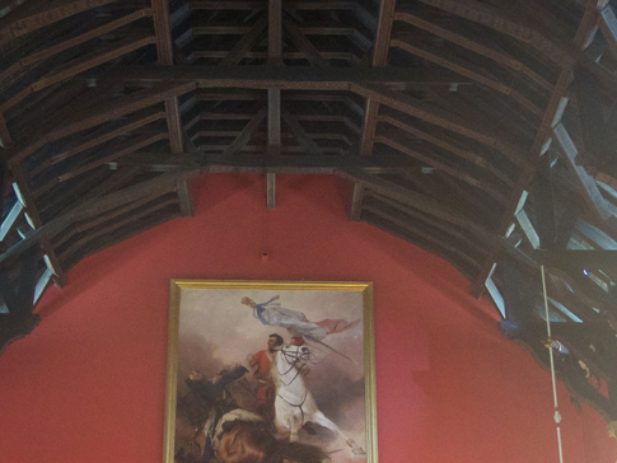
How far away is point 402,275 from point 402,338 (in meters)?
0.78

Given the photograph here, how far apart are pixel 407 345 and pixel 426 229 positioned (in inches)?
53.4

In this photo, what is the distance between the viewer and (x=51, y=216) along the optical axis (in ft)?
42.2

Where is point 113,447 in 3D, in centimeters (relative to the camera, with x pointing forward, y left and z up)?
(1368, 217, -240)

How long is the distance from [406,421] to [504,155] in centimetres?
365

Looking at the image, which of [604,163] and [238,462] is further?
[238,462]

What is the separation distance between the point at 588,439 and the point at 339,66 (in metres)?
5.34

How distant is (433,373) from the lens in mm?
14157

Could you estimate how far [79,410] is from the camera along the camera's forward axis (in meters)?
13.8

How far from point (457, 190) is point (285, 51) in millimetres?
2424

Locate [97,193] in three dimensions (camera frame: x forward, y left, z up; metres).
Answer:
(12.91, 2.22, 0.39)

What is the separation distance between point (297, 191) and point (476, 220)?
2.95 m

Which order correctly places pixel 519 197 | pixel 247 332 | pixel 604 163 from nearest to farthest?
pixel 604 163
pixel 519 197
pixel 247 332

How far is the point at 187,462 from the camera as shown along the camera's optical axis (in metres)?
13.6

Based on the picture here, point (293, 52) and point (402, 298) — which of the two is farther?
point (402, 298)

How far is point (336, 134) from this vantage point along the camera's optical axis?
14.0 m

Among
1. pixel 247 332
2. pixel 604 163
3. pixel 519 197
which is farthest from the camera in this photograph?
pixel 247 332

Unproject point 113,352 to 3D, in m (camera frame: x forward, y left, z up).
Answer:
(14.15, 2.24, -1.40)

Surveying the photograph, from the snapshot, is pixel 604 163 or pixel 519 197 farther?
pixel 519 197

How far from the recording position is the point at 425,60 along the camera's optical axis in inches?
450

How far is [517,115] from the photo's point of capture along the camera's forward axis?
1136cm

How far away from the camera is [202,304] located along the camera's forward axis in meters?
14.3

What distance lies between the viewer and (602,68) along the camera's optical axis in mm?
9394
